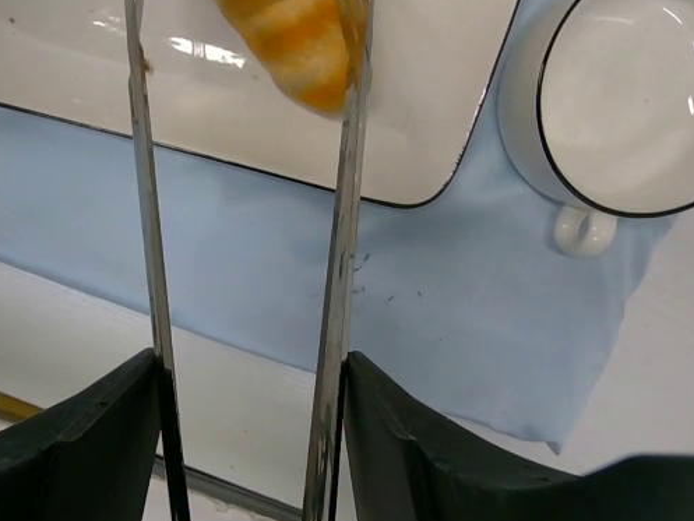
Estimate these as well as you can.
1. If you want to line up with the plate at [17, 34], is it a left or a right move?
left
2. From the jaws, how far left or right is the blue cloth at [492, 324]?
124 mm right
3. How far should you strafe to line up with the bread at [281, 6]?
8 mm right
